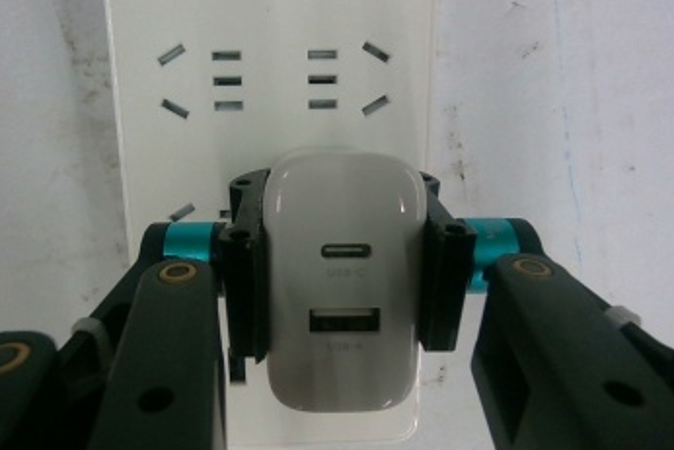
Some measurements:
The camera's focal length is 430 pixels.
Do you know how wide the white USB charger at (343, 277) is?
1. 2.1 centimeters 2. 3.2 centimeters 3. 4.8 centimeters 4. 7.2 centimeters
2.
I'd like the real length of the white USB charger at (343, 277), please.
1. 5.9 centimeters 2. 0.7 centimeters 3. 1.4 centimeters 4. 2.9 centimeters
1.
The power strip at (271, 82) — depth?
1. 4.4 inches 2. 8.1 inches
1.
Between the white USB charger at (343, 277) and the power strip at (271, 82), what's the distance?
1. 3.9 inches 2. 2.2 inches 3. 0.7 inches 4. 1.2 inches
2.
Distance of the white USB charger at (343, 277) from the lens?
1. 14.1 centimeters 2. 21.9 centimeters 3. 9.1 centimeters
3.
